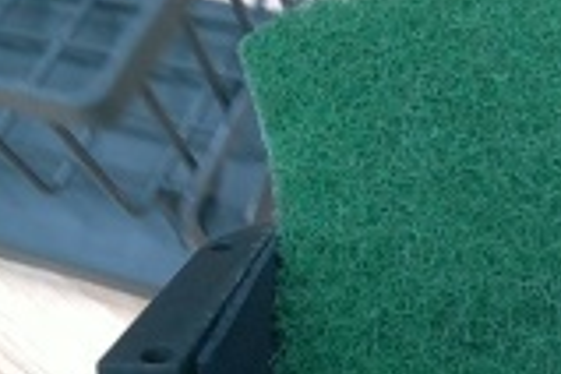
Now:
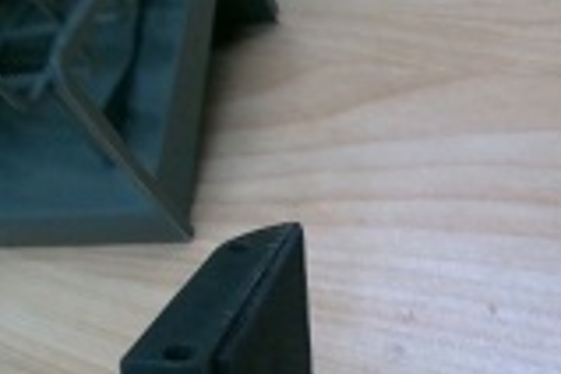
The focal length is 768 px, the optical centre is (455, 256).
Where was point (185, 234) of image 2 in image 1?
hidden
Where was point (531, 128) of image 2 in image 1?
out of view
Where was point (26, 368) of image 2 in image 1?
out of view
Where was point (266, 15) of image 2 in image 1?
hidden
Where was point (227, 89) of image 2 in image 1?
hidden
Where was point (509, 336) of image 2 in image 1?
out of view
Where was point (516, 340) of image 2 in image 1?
out of view
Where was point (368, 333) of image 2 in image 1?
out of view
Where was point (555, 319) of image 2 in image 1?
out of view
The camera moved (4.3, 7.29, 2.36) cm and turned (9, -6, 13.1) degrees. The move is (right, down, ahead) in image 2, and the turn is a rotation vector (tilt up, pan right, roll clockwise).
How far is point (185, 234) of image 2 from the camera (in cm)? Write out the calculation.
In image 1: hidden, so can't triangulate
Estimated depth ≈ 20.6 cm
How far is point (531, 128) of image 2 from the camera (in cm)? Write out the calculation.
In image 1: out of view, so can't triangulate
Estimated depth ≈ 20.0 cm
